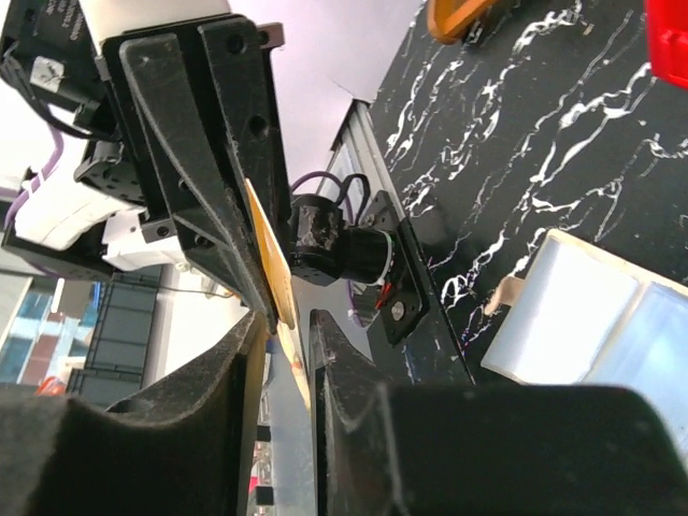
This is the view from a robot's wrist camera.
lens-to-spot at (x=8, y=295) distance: 2984 millimeters
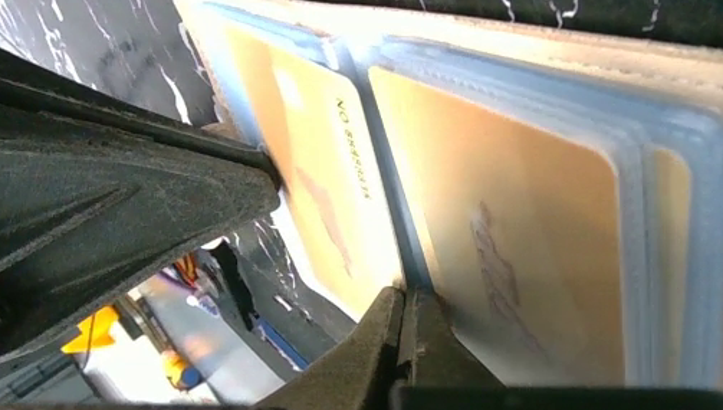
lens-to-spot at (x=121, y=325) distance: 938 millimeters
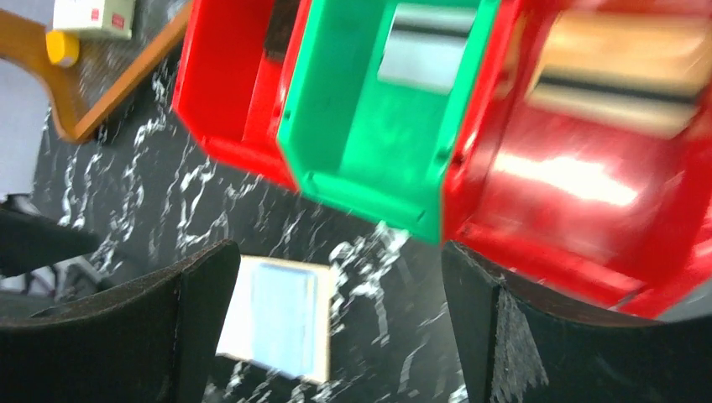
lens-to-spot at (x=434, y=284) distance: 280 millimeters
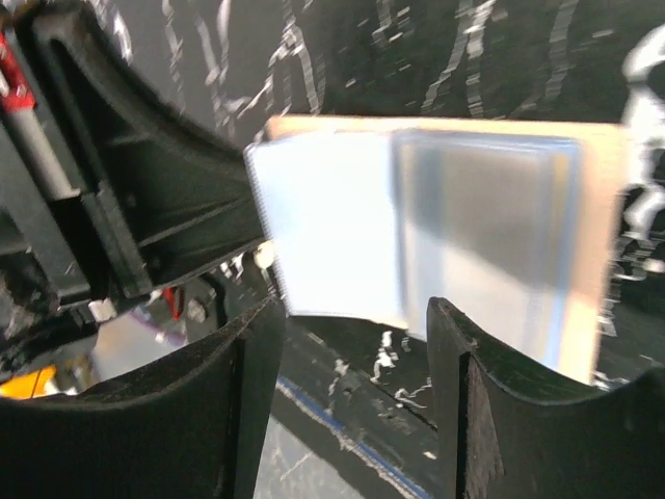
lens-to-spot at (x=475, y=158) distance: 154 millimeters
